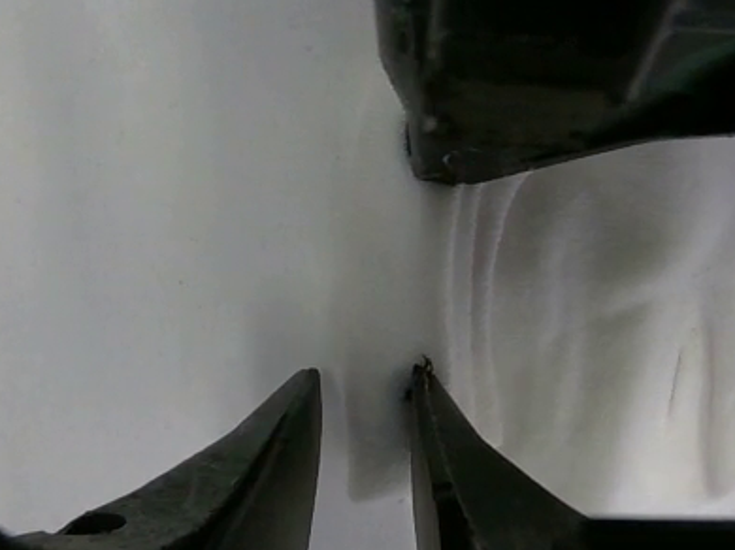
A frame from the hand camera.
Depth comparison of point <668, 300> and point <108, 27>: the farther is point <668, 300>.
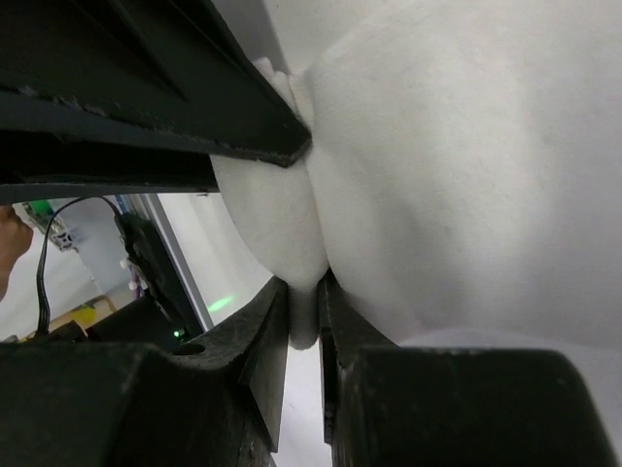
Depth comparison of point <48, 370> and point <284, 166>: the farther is point <284, 166>.
